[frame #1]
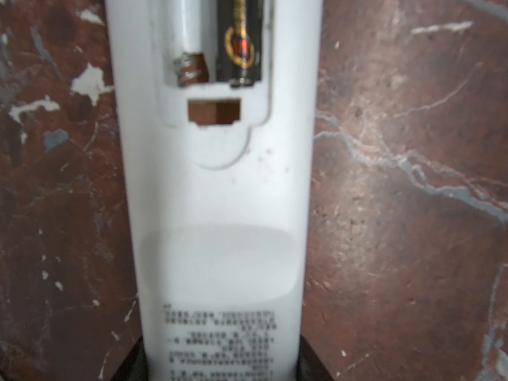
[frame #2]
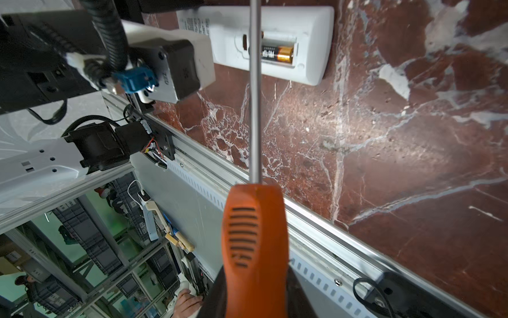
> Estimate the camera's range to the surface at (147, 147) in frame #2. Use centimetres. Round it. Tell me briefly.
47 centimetres or so.
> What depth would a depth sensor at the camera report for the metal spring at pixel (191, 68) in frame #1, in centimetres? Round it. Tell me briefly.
It's roughly 6 centimetres from the lens.
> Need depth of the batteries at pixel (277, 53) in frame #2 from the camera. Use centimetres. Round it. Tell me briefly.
Around 16 centimetres.
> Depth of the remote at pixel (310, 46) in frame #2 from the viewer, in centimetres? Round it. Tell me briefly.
Around 15 centimetres.
